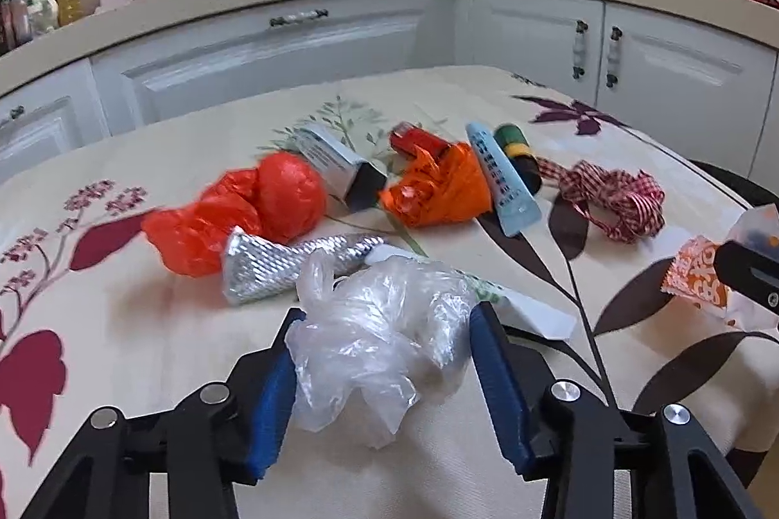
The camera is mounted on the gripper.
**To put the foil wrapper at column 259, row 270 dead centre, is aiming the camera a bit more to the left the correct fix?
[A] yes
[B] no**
A

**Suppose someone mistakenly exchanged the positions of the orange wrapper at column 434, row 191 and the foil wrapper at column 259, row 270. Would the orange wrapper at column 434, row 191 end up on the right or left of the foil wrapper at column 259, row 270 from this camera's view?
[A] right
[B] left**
B

